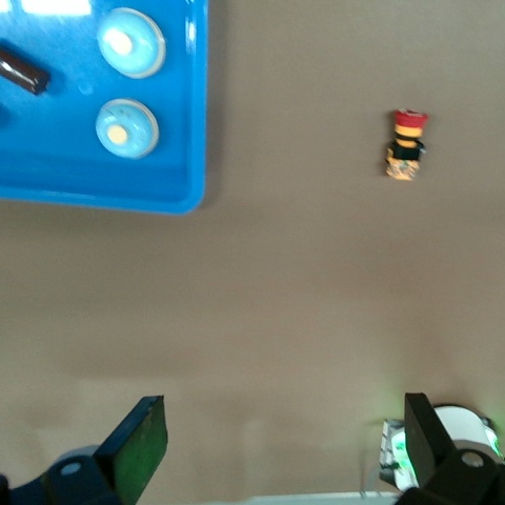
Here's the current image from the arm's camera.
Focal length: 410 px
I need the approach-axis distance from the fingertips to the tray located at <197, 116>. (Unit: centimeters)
31
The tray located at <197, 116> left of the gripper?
Yep.
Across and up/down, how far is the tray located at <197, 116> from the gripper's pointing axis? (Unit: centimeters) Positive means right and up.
(-11, 18)
